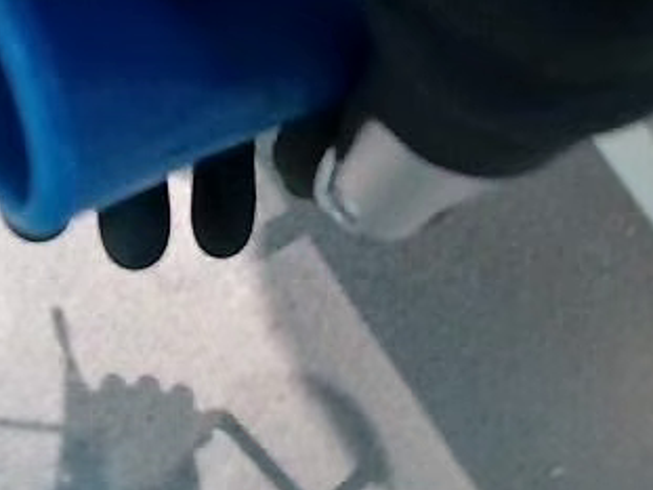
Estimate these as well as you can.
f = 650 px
The distance from the camera to the spot at pixel x=378, y=141 comes out to 9.3 cm.
The distance from the camera to the spot at pixel x=406, y=478 comes out to 45.3 cm.
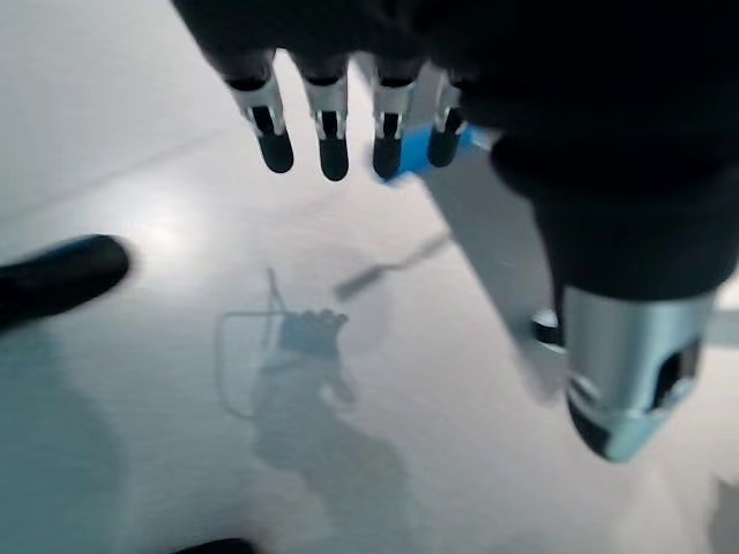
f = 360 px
The distance from the camera to the spot at pixel x=445, y=461 comes out to 53.0 cm.
The distance from the camera to the spot at pixel x=595, y=484 comes out to 61.5 cm.
